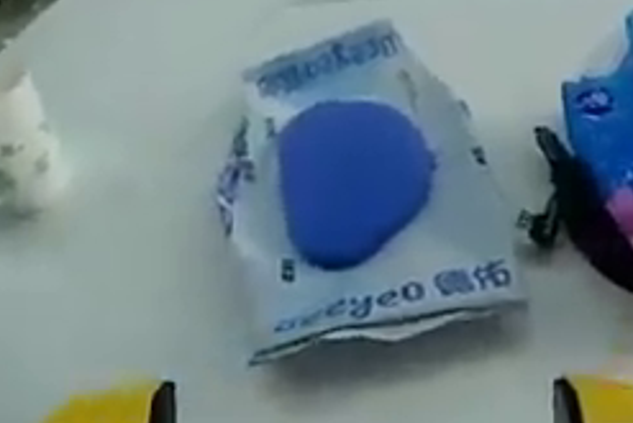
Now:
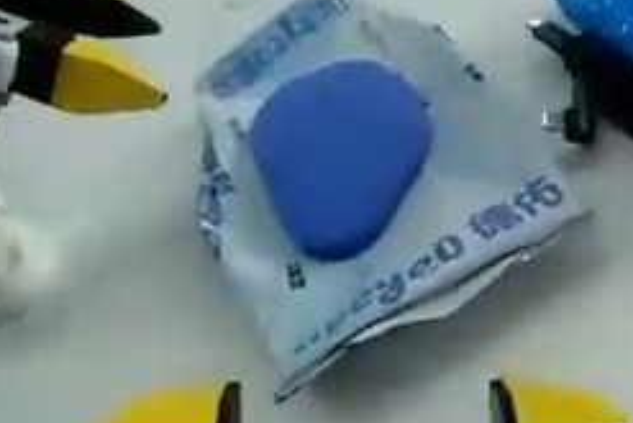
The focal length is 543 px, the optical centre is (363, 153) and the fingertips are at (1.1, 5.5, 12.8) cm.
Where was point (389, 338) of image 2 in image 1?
[349, 344]
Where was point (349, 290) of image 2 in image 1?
[327, 297]
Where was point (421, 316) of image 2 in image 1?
[377, 335]
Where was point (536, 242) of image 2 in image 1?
[478, 308]
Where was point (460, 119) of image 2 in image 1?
[454, 191]
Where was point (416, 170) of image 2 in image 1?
[406, 219]
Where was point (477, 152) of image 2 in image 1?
[458, 222]
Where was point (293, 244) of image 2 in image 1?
[291, 244]
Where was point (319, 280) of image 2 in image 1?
[305, 280]
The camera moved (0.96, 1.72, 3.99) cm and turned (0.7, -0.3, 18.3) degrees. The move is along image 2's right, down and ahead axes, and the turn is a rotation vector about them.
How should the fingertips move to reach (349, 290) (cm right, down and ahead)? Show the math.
Match in image 1: (327, 297)
Lens distortion: small
Corrected for the turn = (327, 297) rotated by (-0.7, 0.3, -18.3) degrees = (378, 308)
Shift in x = 378 - 349 = 29 px
Pixels from centre = 378 - 363 = 15 px
Depth = (focal length × move right - pixels from centre × move ahead) / shift = (543 × 0.96 - 15 × 3.99) / 29 = (521.28 - 59.85) / 29 = 461.43 / 29 = 15.9 cm
Right of the camera = (x - centre x) × depth / focal length = (349 - 363) × 15.9 / 543 = -0.4 cm
Down from the camera = (y - centre y) × depth / focal length = (290 - 153) × 15.9 / 543 = 4.0 cm
Offset = (right, down, depth) - fingertips = (-0.4, 4.0, 15.9) - (1.1, 5.5, 12.8) = (-1.5, -1.5, 3.1) cm
If I closed now, would that point be between the fingertips? no
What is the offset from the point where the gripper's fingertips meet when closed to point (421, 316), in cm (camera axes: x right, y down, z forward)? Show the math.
Match in image 1: (377, 335)
Lens distortion: small
Corrected for the turn = (377, 335) rotated by (-0.7, 0.3, -18.3) degrees = (438, 328)
Shift in x = 438 - 421 = 17 px
Pixels from centre = 438 - 363 = 75 px
Depth = (focal length × move right - pixels from centre × move ahead) / shift = (543 × 0.96 - 75 × 3.99) / 17 = (521.28 - 299.25) / 17 = 222.03 / 17 = 13.1 cm
Right of the camera ≈ 1.4 cm
Down from the camera ≈ 4.1 cm
Offset = (right, down, depth) - fingertips = (1.4, 4.1, 13.1) - (1.1, 5.5, 12.8) = (0.3, -1.4, 0.3) cm
If I closed now, would that point be between the fingertips? maybe
